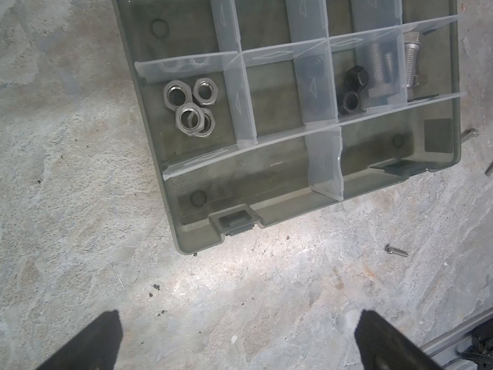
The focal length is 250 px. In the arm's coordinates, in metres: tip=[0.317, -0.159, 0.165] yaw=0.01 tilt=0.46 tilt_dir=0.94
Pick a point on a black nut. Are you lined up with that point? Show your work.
Black nut: at (356, 77)
Going straight down, the gripper lands at: (190, 216)
Gap right in the picture ~ 0.164 m
Gap up in the picture ~ 0.125 m
Picture right, in the arm's axes = (cos(yaw), sin(yaw)) = (cos(0.01), sin(0.01)) = (1.000, 0.010)
Picture up, in the arm's axes = (-sin(yaw), cos(yaw)) = (-0.010, 1.000)
Move = gap right * picture right + gap up * picture up = 0.164 * (1.000, 0.010) + 0.125 * (-0.010, 1.000) = (0.163, 0.127) m
Goal = tip + move = (0.317, -0.159) + (0.163, 0.127) = (0.480, -0.032) m
Length of the move = sqrt(0.163**2 + 0.127**2) = 0.207 m
Lined up (within 0.02 m)? 0.207 >= 0.02, so no
